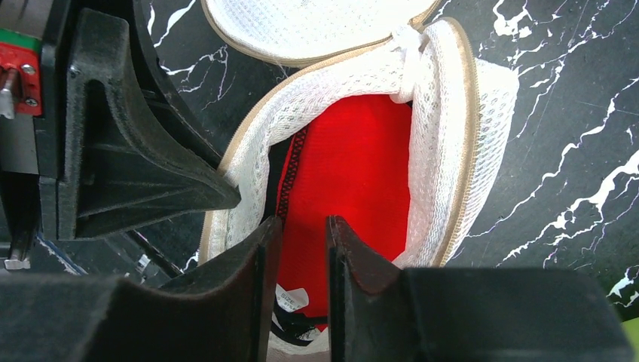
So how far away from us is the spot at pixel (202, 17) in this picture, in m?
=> 0.249 metres
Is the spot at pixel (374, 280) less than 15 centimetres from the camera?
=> Yes
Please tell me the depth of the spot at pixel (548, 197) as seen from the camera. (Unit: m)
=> 0.235 metres
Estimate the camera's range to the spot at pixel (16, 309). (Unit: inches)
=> 1.2 inches
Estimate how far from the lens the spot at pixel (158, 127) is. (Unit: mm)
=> 118 millimetres
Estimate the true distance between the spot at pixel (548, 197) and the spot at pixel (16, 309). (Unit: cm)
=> 28.2 centimetres
